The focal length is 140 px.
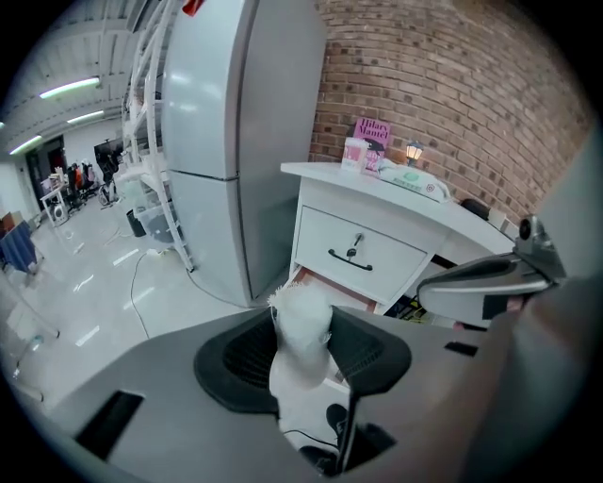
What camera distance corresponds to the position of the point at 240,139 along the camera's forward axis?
0.32m

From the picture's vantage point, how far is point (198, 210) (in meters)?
0.46

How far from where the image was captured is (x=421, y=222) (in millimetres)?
218

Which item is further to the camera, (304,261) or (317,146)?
(317,146)

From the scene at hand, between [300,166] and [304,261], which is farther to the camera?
[304,261]

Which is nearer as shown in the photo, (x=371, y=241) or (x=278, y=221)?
(x=371, y=241)

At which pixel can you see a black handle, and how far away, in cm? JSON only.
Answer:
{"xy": [351, 263], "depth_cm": 32.2}

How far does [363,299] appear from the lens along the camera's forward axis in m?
0.48

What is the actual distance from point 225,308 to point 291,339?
0.84 meters

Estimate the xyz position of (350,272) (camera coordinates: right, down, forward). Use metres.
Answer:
(0.131, 0.088, 0.358)

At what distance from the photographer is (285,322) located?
0.09 metres

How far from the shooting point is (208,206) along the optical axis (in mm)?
413

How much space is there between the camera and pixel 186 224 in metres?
0.60

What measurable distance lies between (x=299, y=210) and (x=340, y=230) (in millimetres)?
111

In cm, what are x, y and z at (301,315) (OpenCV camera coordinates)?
(0.0, 5.1, 8.8)

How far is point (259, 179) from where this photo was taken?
1.472ft

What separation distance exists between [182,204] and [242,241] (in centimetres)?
35.6

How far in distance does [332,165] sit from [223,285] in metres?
0.76
